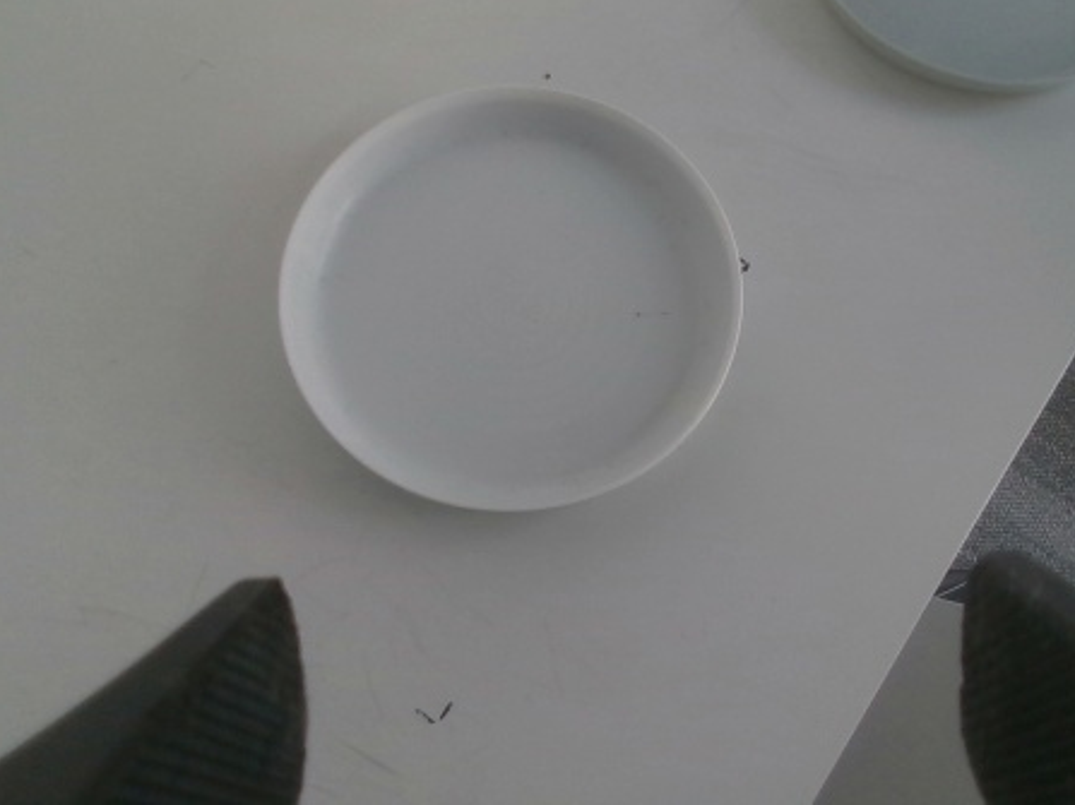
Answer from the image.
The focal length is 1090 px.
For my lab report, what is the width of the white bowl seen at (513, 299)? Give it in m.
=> 0.18 m
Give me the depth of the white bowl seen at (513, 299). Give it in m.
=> 0.43 m
